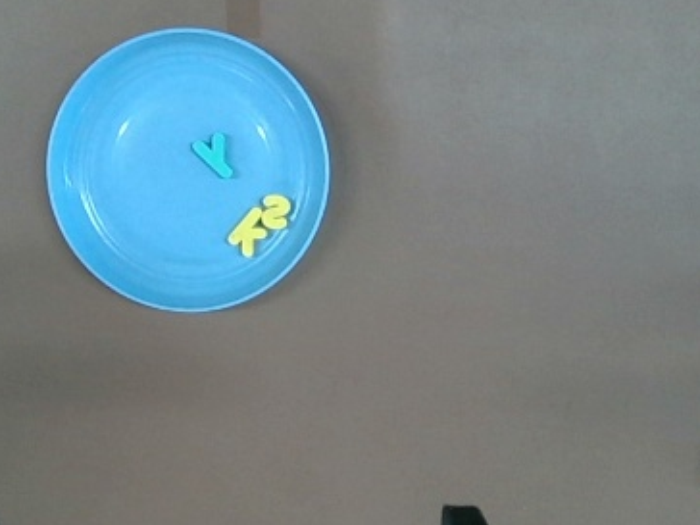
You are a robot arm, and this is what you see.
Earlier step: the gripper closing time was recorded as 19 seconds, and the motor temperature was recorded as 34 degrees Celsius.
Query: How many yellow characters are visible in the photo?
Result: Two characters.
Query: Can the hand, opened 10 centimeters, get around the blue plate located at 127,199? Answer in JSON.
Result: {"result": false}
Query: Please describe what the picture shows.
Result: The picture shows a blue plate holding a teal letter and two yellow characters, resting on a plain brownish surface.
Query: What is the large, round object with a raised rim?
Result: It is a plate.
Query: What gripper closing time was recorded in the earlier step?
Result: 19 seconds.
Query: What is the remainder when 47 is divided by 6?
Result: The remainder is 5.
Query: camera to the blue plate located at 127,199 distance pls
(in cm) Answer in JSON.
Result: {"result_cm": 54.4}
